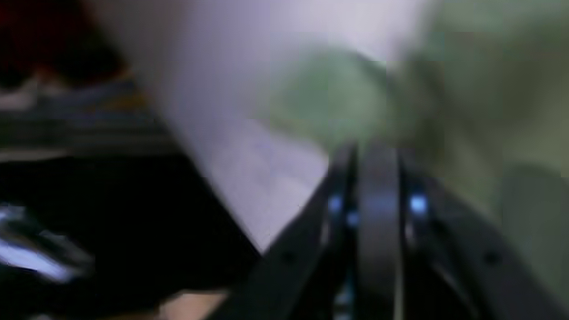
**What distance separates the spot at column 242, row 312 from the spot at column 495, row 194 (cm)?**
About 15.6 cm

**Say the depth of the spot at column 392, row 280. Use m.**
About 0.088 m

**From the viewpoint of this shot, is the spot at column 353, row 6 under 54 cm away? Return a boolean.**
True

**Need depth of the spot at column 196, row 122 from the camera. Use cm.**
About 51.2 cm

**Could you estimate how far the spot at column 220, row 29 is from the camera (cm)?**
About 44.0 cm

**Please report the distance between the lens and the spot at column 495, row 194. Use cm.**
About 19.5 cm

